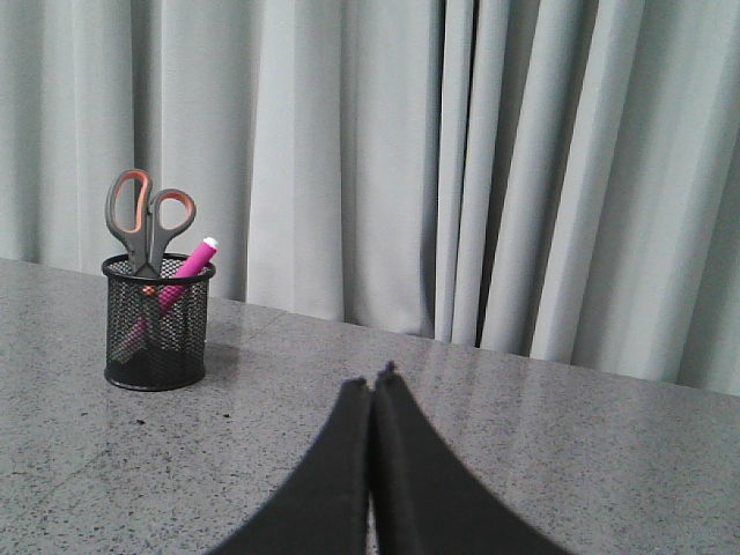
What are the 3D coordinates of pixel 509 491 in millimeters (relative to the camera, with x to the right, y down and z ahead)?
(92, 155, 391)

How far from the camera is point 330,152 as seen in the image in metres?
0.672

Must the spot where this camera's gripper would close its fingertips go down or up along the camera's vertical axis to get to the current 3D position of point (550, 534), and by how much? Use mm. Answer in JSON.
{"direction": "down", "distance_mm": 134}

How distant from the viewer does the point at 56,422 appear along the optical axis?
40.4 centimetres

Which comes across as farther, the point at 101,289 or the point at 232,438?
the point at 101,289

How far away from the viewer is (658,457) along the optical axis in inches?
18.33

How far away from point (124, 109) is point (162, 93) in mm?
70

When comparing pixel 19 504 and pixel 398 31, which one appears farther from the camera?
pixel 398 31

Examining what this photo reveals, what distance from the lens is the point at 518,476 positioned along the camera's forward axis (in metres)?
0.411

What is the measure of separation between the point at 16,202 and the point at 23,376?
0.406m

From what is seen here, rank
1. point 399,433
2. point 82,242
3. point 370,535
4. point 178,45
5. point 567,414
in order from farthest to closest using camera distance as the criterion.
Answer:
point 82,242, point 178,45, point 567,414, point 370,535, point 399,433

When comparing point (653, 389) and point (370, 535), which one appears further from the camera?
point (653, 389)

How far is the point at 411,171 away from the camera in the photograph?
0.681 meters

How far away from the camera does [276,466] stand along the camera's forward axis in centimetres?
38.4

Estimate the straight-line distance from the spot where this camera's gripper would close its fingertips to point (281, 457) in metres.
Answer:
0.304

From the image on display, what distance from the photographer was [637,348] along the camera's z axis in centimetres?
65.2

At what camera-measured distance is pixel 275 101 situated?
664 mm

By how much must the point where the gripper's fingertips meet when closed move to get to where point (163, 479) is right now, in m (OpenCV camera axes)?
(-0.132, 0.101, 0.238)

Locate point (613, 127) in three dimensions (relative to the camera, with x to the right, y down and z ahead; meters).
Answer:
(0.258, -0.149, 0.617)

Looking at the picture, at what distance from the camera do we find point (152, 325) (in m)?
0.465

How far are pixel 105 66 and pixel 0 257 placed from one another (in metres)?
0.311

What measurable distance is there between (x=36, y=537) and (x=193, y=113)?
1.674 ft

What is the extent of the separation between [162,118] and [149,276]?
26.1 cm

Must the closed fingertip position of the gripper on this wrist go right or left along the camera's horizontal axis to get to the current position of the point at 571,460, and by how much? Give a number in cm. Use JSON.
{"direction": "right", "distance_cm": 15.2}

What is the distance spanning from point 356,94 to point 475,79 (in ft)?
0.471

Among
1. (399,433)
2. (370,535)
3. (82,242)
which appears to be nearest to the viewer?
(399,433)

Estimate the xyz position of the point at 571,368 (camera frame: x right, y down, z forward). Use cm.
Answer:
(22.3, 11.6, 64.4)
